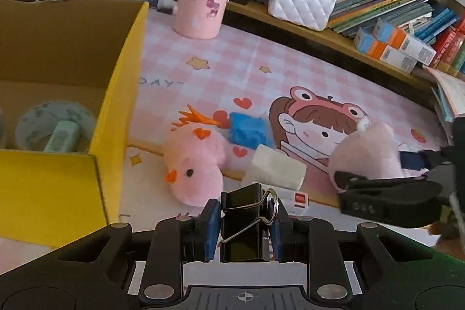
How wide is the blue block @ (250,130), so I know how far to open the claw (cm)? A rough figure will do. 5
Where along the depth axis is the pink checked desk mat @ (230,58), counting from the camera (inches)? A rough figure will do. 18
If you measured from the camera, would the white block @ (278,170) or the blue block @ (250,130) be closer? white block
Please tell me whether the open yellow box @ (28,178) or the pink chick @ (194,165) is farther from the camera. pink chick
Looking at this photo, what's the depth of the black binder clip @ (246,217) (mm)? 119
